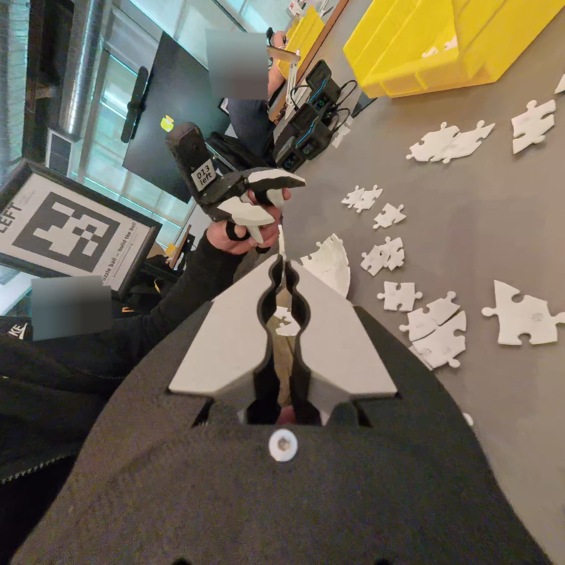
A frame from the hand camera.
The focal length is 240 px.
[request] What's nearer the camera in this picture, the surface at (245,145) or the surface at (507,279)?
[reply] surface at (507,279)
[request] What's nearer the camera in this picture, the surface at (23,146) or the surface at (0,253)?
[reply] surface at (0,253)
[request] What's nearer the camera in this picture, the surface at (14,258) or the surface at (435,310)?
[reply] surface at (435,310)
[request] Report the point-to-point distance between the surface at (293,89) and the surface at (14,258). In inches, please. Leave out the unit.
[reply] 48.7
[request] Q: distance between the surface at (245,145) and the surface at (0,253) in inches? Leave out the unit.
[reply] 68.9
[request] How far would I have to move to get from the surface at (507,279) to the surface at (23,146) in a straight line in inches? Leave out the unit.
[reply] 222.3
